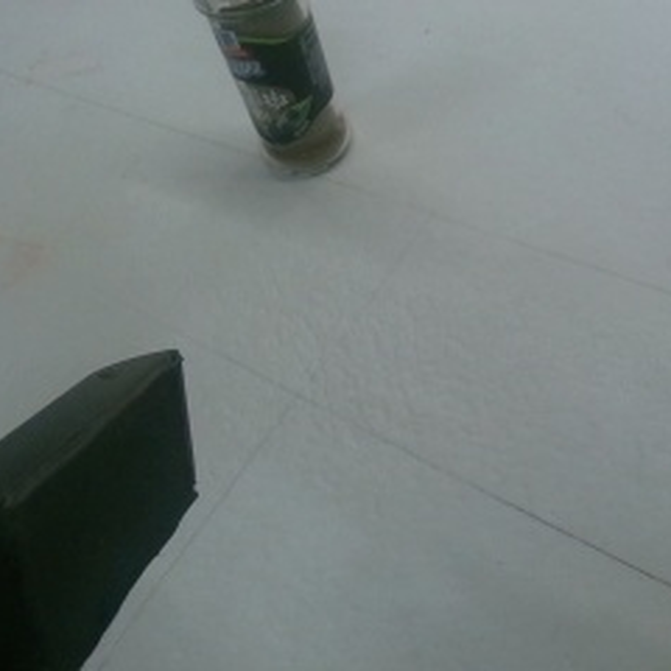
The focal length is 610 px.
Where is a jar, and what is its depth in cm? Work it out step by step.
Location: (286, 85)
Endpoints: (241, 95), (322, 56)
Size in the image = sqrt((322 - 241)^2 + (95 - 56)^2) = 90 px
True size ≈ 3.5 cm
Depth = focal length * true size / size in the image = 610 * 3.5 / 90 = 23.7 cm
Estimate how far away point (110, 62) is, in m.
0.346
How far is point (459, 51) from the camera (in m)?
0.306
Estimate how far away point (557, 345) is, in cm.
20.6
